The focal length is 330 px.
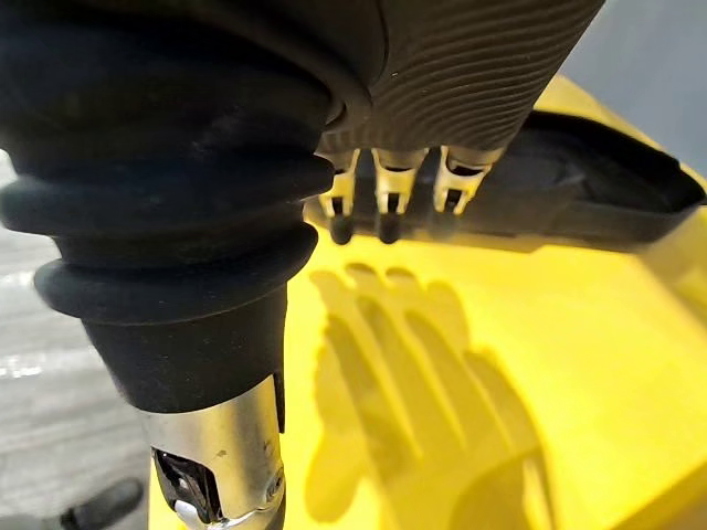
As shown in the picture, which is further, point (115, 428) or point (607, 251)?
point (115, 428)

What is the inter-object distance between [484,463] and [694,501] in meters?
0.110

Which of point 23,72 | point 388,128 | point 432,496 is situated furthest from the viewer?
point 432,496

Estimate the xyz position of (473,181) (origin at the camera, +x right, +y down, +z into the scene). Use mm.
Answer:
(44, -34, 116)

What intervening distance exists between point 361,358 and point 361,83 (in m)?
0.143

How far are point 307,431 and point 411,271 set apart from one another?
11.8 centimetres

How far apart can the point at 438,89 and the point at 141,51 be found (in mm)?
56

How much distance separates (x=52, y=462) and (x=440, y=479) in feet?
2.820

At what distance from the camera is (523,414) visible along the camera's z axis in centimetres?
17.5

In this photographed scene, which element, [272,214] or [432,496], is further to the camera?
[432,496]

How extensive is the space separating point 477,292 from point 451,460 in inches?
4.17

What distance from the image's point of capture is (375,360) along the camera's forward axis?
0.592 feet

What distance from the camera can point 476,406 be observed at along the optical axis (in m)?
0.174

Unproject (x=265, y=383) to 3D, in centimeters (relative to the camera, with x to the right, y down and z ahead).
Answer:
(-1.7, 2.2, 6.8)

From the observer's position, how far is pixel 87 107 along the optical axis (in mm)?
37

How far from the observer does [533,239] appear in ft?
0.849

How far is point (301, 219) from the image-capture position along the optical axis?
6.4 cm

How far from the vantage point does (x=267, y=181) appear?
0.050 metres

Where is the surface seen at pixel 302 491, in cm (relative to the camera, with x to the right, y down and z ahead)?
(-1.9, 9.0, 14.1)

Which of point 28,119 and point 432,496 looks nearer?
point 28,119

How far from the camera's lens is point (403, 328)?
0.639ft

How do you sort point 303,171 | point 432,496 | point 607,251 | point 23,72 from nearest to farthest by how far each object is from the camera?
point 23,72
point 303,171
point 432,496
point 607,251

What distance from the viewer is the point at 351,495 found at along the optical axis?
143mm
